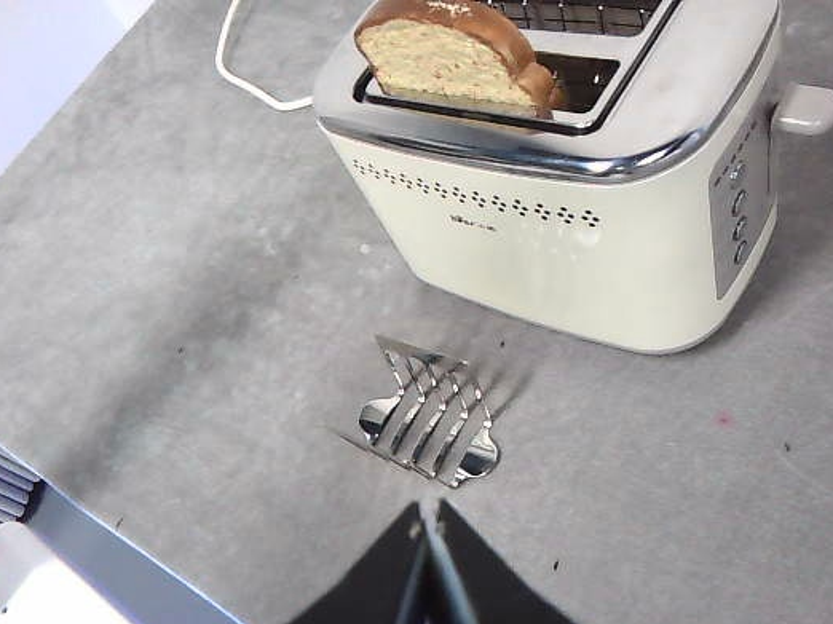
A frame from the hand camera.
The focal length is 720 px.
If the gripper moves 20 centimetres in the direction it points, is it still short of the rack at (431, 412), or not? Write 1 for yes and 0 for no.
1
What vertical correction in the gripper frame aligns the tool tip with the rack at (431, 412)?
13.5 centimetres down
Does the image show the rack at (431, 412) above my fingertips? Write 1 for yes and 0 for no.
1
